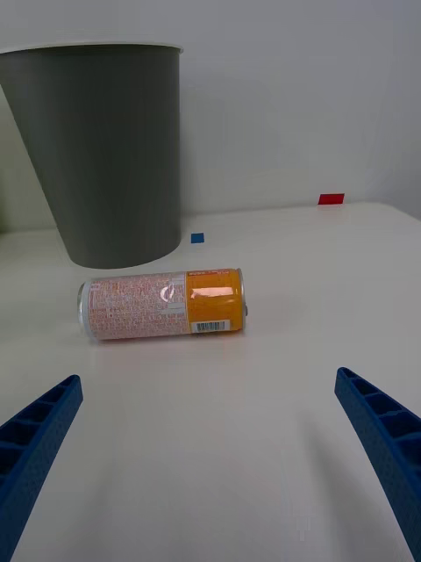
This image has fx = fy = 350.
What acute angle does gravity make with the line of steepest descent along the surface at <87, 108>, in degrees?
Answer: 10°
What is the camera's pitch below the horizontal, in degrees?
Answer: 29°
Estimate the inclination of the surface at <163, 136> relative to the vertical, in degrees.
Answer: 7°
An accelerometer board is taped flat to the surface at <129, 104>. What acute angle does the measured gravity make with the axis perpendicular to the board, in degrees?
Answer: 80°
